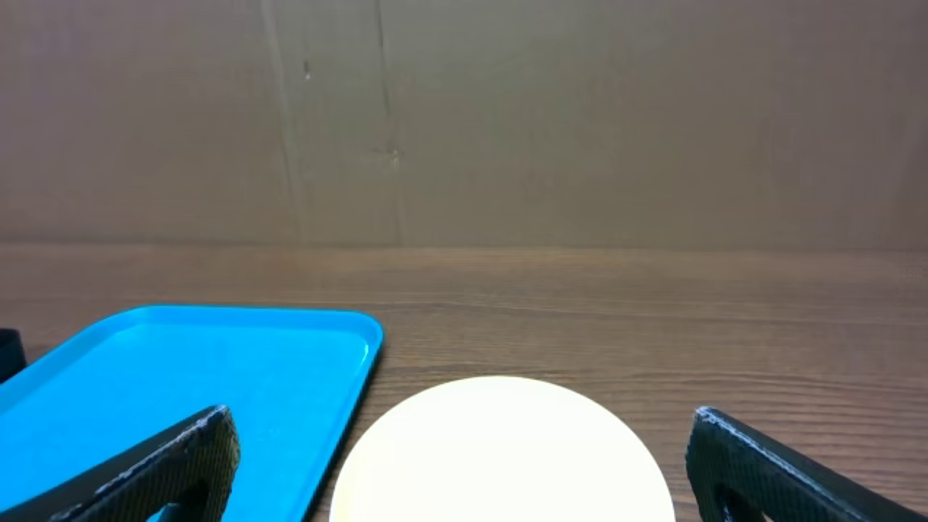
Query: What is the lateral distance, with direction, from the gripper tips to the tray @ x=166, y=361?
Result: 27.3 centimeters left
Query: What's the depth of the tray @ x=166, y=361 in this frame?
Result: around 43.0 centimeters
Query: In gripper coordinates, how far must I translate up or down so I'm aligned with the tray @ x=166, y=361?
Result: 19.3 centimeters down
